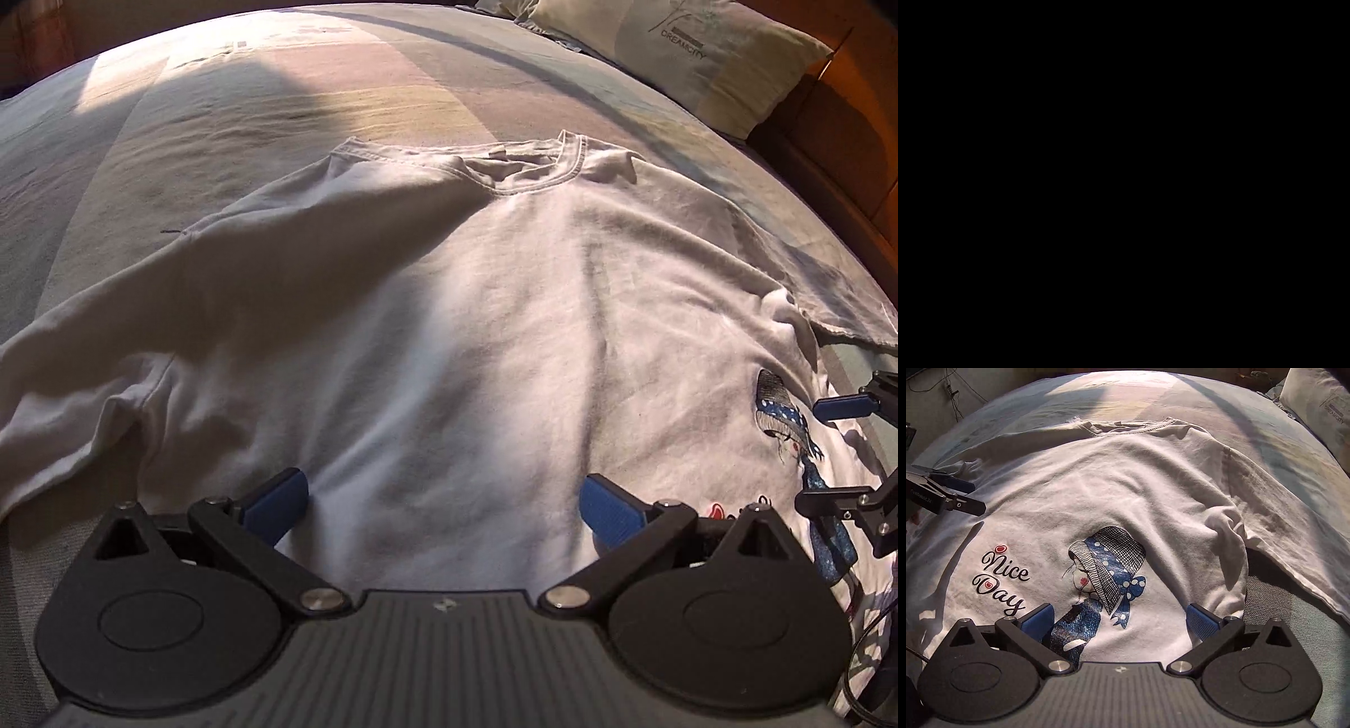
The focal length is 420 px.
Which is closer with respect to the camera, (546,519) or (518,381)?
(546,519)

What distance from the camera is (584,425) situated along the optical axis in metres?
0.176

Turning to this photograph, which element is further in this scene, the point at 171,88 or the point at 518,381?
the point at 171,88

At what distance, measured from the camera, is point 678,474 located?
0.171 metres

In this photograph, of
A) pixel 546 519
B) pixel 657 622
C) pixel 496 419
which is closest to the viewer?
pixel 657 622

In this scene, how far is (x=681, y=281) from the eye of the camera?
251 millimetres

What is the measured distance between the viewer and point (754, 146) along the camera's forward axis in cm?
60.3

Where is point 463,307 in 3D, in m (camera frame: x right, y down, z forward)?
(0.009, -0.035, 0.203)

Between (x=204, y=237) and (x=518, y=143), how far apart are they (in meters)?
0.267

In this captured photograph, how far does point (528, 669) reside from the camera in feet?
0.149

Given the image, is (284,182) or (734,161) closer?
(284,182)

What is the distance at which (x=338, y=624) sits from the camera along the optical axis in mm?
54

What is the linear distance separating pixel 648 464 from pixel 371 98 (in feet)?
1.278

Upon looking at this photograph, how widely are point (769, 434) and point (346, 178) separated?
0.987ft

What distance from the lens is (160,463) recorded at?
13.2cm

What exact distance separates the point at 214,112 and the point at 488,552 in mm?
421

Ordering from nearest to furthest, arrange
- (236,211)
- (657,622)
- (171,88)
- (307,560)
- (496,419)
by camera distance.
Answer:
(657,622), (307,560), (496,419), (236,211), (171,88)

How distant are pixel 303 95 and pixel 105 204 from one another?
0.221 meters

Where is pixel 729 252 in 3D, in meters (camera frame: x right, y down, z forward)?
(0.243, -0.107, 0.287)

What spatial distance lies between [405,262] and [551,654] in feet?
0.650

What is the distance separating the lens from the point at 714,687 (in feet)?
0.112

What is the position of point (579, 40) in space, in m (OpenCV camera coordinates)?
(0.323, -0.816, 0.723)

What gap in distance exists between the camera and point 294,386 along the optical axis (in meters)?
0.164
